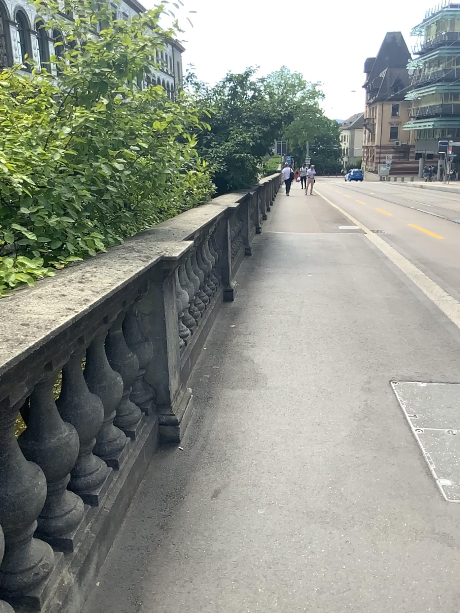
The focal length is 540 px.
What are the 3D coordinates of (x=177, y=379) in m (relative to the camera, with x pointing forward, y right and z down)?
(3.16, -0.31, 0.43)

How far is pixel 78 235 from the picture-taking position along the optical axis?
250 cm

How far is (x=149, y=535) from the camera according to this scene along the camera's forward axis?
219 centimetres

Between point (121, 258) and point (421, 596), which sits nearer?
point (421, 596)

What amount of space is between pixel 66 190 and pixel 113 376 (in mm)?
966

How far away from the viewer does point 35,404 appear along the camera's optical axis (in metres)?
1.73

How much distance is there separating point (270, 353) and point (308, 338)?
0.47 metres

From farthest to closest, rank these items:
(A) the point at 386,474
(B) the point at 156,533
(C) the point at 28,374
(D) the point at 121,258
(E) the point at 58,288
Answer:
(A) the point at 386,474 > (D) the point at 121,258 > (B) the point at 156,533 > (E) the point at 58,288 > (C) the point at 28,374

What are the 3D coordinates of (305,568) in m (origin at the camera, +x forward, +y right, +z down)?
(2.02, 0.28, 0.98)

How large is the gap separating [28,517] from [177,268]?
6.06 feet

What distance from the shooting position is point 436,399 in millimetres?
3475

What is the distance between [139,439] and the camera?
249cm

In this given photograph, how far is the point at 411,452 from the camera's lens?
9.33 ft

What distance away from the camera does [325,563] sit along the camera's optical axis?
6.70ft

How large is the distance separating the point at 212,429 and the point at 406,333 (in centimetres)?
227

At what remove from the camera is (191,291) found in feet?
13.5

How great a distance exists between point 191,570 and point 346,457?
110cm

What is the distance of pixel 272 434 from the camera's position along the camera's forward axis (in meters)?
3.03

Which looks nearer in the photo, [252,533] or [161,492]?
[252,533]

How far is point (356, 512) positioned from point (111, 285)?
1.44 metres

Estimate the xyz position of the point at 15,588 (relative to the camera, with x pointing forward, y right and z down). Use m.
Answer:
(1.53, -0.61, 0.80)

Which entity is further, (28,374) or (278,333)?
(278,333)

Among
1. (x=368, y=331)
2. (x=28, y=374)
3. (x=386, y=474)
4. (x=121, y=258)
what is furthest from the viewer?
(x=368, y=331)
